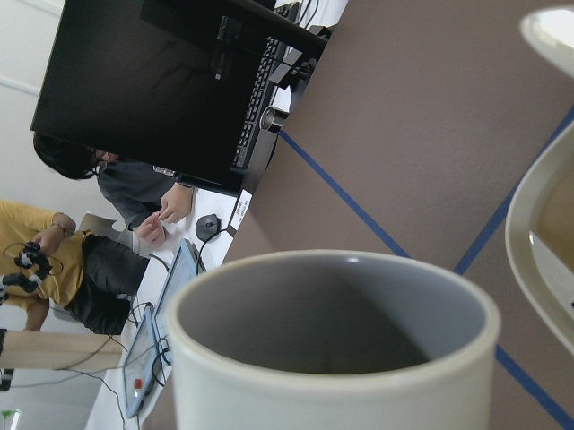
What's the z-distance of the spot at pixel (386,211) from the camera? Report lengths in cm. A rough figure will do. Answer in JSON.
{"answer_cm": 46}
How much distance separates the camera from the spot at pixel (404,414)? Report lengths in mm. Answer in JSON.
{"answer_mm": 80}
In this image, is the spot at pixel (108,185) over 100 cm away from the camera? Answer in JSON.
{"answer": true}
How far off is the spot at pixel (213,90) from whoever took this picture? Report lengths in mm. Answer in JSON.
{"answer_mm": 716}
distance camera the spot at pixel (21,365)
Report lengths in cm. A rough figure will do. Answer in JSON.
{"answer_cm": 147}
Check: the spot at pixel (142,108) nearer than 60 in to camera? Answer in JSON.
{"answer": true}
